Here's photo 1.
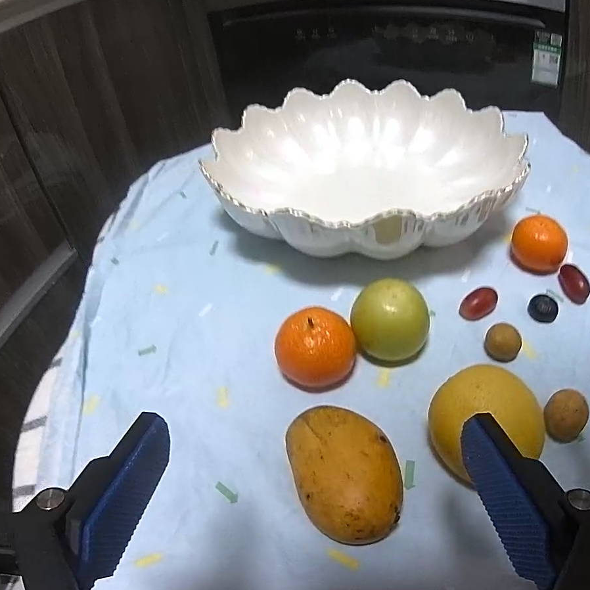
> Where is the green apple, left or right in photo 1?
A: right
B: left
A: right
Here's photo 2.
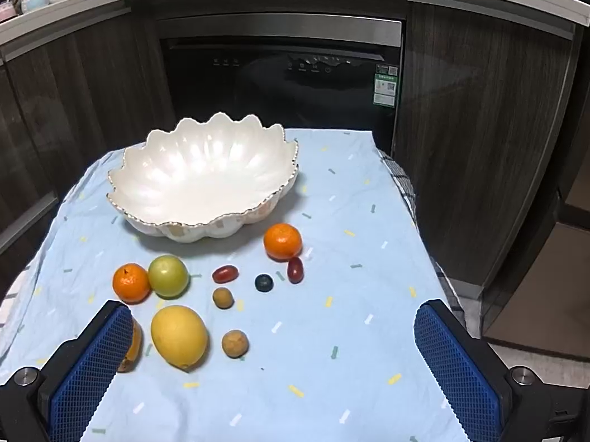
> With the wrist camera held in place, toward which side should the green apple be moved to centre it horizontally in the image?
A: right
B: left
A: right
